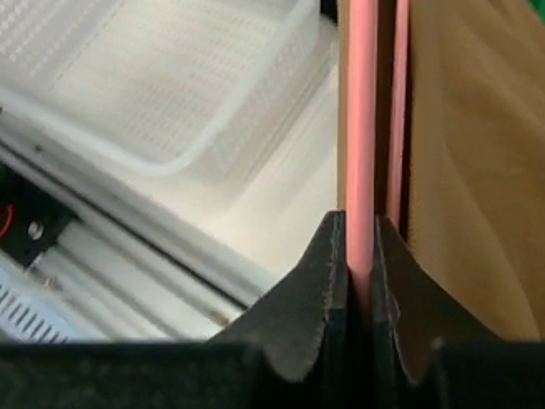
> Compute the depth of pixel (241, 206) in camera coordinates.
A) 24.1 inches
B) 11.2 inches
A) 24.1 inches
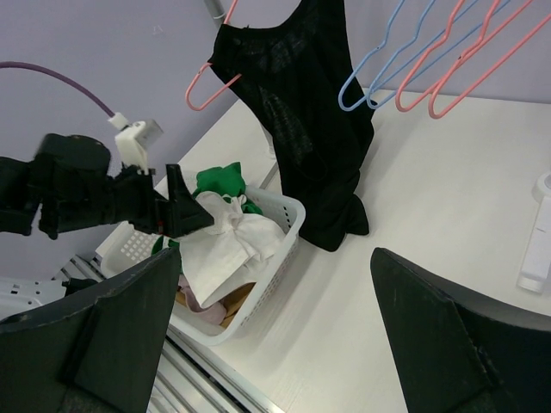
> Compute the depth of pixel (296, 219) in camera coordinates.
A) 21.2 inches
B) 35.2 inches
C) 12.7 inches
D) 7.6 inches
A) 21.2 inches
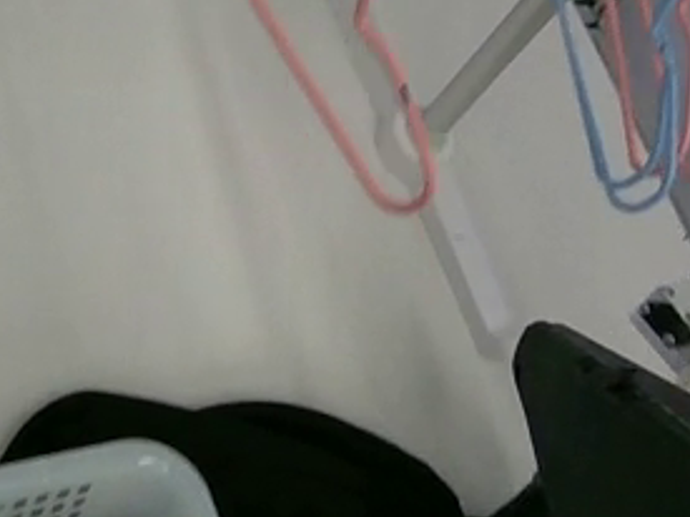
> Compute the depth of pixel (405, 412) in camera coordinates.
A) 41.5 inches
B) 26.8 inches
B) 26.8 inches
